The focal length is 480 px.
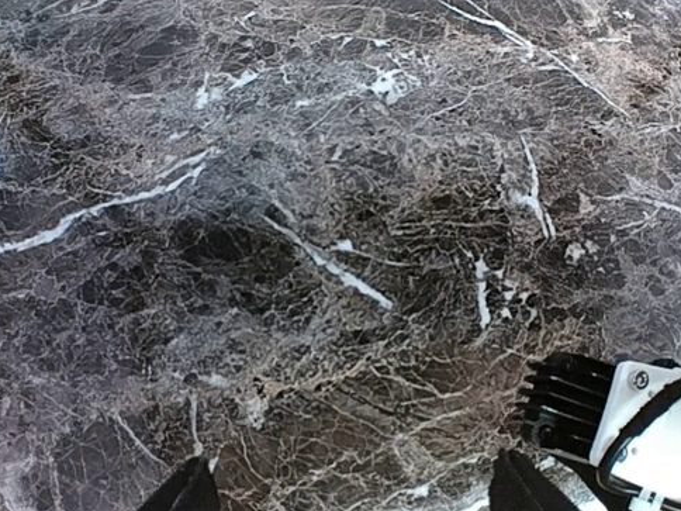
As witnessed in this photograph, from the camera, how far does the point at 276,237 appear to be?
0.861 ft

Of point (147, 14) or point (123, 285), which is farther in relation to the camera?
point (147, 14)

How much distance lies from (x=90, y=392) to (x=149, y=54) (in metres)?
0.215

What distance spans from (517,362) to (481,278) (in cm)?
5.3

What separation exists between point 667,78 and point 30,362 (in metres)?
0.516

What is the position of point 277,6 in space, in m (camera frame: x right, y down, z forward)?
(-0.044, -0.174, 0.306)

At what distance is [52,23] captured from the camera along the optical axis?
0.943 feet

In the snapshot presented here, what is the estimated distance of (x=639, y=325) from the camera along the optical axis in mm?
270

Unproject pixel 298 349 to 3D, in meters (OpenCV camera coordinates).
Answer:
(-0.022, 0.049, 0.248)

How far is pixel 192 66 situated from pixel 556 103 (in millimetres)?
252

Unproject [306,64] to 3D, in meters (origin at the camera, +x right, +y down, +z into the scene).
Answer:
(-0.022, -0.123, 0.294)

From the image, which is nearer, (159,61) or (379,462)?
(379,462)

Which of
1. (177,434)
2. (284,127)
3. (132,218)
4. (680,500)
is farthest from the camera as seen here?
(284,127)

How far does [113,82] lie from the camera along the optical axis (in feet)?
0.912

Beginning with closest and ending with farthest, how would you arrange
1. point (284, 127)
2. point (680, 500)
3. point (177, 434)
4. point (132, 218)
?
point (680, 500)
point (177, 434)
point (132, 218)
point (284, 127)

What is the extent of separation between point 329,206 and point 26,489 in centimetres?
24.1

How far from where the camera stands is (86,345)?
0.236m

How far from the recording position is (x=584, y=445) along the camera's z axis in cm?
13.6

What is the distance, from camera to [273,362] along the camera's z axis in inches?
9.63

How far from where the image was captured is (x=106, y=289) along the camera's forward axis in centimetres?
24.5

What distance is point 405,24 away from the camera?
31.2cm

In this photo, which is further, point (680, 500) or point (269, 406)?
point (269, 406)

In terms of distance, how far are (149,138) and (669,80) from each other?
414 mm
